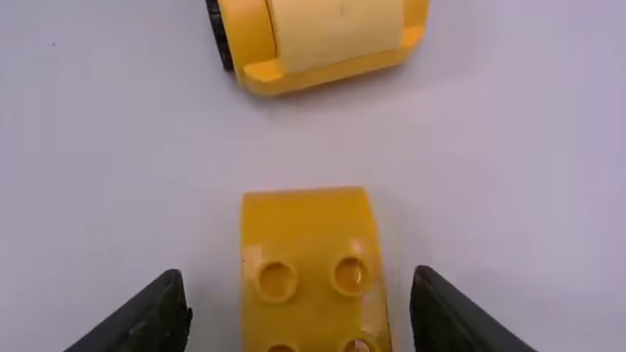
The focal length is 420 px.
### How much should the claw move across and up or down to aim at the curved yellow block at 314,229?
right: 0.3 centimeters, up: 1.7 centimeters

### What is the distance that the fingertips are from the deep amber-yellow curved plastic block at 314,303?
around 1.3 centimeters

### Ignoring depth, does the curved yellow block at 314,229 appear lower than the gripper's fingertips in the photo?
no

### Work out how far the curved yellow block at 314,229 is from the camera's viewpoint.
around 8.9 centimeters

